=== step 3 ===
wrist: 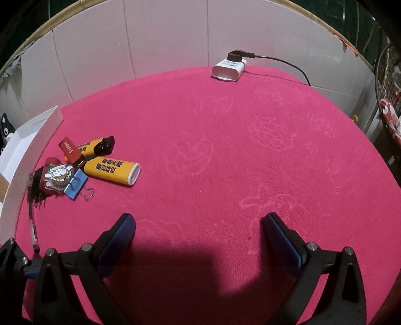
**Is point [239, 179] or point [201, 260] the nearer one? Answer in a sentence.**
It's point [201, 260].

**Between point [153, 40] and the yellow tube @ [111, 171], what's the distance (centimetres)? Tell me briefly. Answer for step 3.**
Roughly 33.1 centimetres in a straight line.

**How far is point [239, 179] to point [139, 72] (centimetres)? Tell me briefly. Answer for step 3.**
Approximately 35.8 centimetres.

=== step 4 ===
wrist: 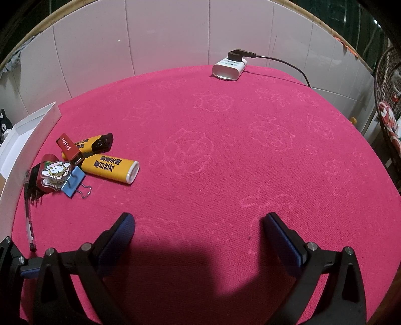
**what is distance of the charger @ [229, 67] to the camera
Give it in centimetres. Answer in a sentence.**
It's roughly 25.3 centimetres from the lens.

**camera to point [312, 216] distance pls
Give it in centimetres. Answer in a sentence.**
I'd say 10.7 centimetres.

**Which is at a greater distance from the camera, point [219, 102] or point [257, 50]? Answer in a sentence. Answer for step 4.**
I'd go with point [257, 50].

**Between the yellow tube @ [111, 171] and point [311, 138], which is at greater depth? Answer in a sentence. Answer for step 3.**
Point [311, 138] is further.

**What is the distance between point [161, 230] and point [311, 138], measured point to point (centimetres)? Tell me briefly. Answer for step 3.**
21.2 centimetres or so.

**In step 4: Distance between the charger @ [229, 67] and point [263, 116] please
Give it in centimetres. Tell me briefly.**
About 14.3 centimetres, straight-line.

